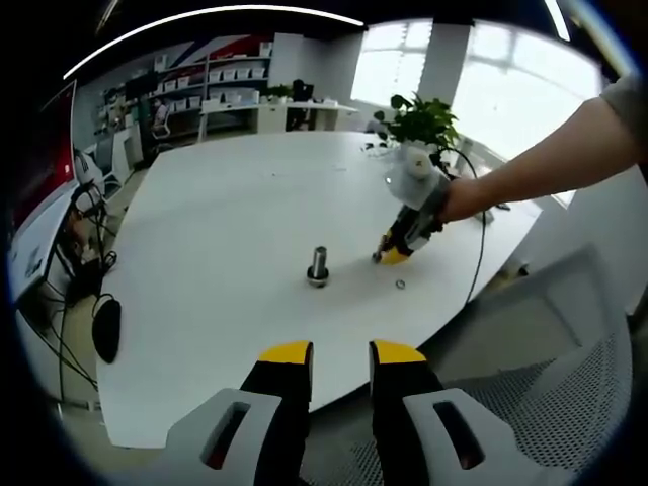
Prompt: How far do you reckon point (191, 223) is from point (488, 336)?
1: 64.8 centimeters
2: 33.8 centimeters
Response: 1

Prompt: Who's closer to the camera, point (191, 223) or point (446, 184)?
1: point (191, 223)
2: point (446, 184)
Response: 2

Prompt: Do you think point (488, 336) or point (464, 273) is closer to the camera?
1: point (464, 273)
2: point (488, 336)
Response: 2

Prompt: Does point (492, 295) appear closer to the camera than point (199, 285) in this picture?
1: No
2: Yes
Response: 1

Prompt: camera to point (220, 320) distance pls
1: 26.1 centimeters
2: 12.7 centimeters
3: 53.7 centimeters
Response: 1

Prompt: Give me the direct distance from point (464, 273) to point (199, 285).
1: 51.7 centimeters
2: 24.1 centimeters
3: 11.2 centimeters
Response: 1

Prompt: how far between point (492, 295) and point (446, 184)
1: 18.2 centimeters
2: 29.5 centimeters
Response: 2

